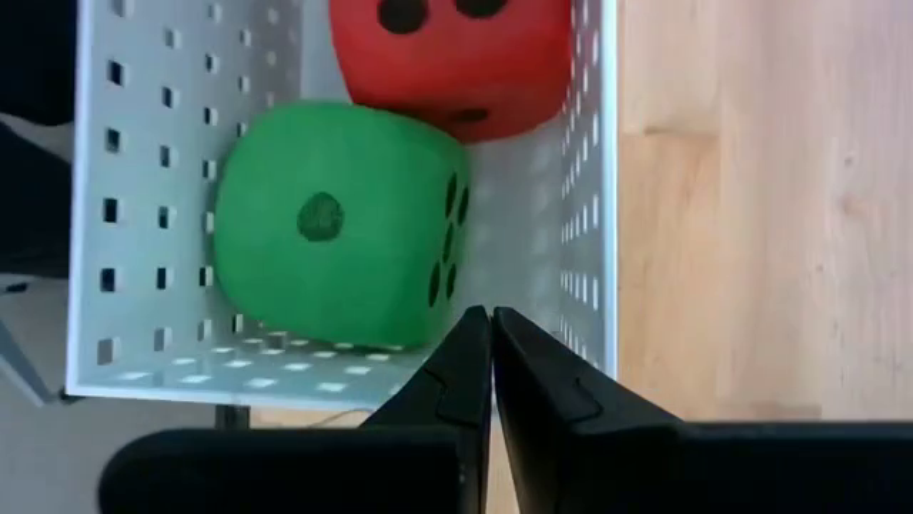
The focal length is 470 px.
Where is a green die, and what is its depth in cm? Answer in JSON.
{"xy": [344, 200], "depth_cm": 16.4}
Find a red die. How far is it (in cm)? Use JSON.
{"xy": [425, 47], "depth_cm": 15.6}
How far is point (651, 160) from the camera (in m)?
0.22
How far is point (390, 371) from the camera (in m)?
0.17
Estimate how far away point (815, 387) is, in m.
0.20
